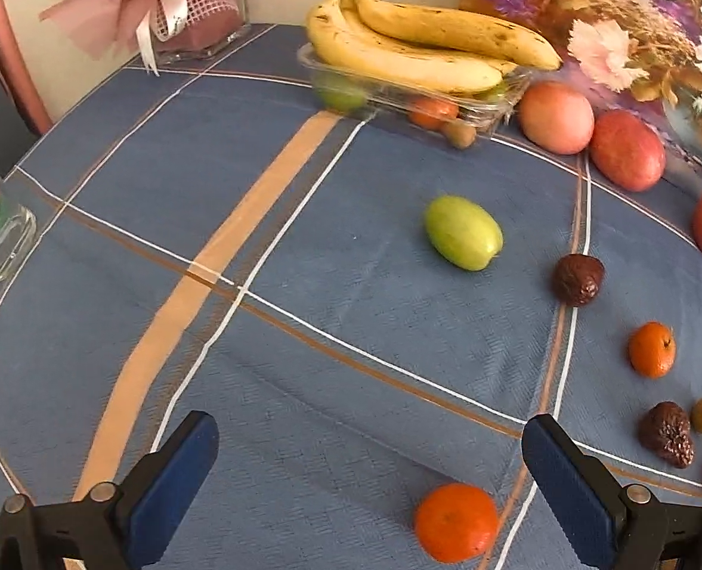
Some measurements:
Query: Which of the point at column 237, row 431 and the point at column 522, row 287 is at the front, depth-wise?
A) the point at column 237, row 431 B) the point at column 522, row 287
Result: A
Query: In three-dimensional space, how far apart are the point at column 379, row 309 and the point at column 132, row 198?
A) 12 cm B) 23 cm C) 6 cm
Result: B
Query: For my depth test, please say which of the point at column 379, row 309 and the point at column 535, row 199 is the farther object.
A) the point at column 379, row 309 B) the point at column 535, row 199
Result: B
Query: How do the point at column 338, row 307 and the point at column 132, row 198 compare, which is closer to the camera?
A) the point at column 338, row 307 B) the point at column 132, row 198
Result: A
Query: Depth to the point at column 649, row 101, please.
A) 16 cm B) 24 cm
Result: B
